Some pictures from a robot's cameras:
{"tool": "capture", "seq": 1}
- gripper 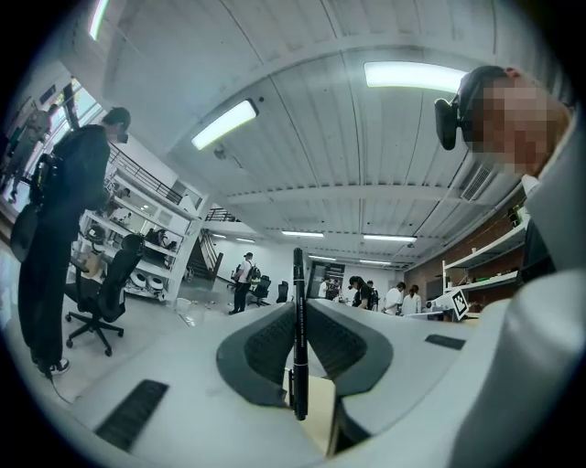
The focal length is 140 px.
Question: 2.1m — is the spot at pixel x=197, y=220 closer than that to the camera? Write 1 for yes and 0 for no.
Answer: 0

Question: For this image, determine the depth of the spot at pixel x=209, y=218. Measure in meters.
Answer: Around 6.42m

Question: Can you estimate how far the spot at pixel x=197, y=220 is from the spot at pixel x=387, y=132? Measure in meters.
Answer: Around 3.62m

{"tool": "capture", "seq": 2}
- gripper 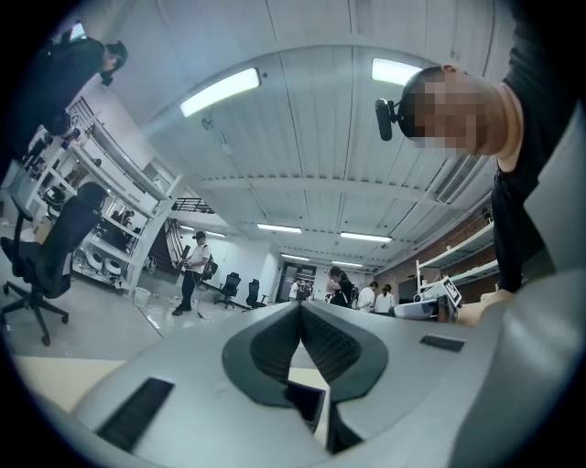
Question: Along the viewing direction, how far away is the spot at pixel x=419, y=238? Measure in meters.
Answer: Around 3.20m

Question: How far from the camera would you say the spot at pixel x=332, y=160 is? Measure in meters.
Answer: Around 1.93m

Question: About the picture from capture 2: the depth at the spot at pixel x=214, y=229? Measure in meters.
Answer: Around 4.89m

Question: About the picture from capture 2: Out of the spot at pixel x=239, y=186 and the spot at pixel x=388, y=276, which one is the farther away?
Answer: The spot at pixel x=388, y=276

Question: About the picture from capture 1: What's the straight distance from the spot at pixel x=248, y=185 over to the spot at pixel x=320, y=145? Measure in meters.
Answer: Around 1.84m

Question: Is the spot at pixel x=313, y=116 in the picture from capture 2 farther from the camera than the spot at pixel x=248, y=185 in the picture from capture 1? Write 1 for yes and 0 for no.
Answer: 0

